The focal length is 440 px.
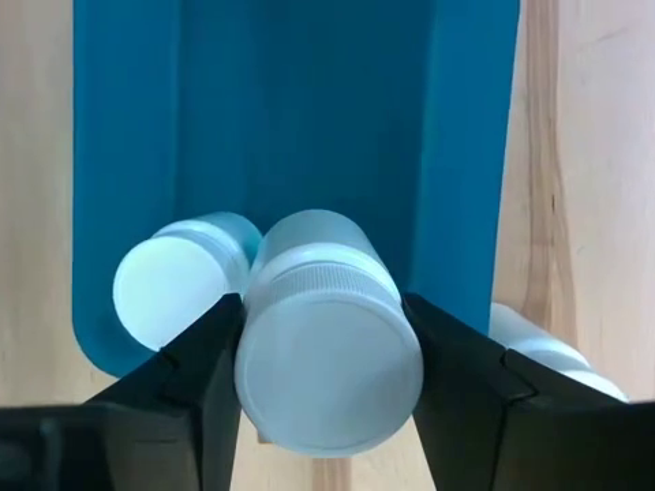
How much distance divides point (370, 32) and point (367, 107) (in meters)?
0.031

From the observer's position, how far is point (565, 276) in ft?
0.659

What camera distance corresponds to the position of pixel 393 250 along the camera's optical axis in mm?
198

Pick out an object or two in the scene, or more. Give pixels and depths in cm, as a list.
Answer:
- bottle [328,353]: 8.7 cm

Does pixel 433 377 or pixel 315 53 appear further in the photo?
pixel 315 53

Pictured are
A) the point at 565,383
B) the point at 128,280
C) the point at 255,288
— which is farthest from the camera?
the point at 128,280

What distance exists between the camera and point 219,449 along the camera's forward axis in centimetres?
7.8

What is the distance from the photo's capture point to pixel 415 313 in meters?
0.094

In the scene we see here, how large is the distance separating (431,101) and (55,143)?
16.9 cm

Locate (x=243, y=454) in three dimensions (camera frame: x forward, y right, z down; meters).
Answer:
(0.210, -0.040, 0.100)

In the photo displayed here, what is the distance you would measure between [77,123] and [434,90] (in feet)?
0.454

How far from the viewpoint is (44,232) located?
19.8 cm

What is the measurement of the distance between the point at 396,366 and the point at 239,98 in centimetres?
14.4

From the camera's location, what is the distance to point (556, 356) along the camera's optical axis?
14.6 cm

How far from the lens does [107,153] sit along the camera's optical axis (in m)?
0.141

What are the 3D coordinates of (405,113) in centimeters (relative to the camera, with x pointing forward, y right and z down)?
(19.1, 3.3, -5.6)

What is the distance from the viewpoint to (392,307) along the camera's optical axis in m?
0.088

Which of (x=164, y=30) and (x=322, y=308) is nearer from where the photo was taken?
(x=322, y=308)
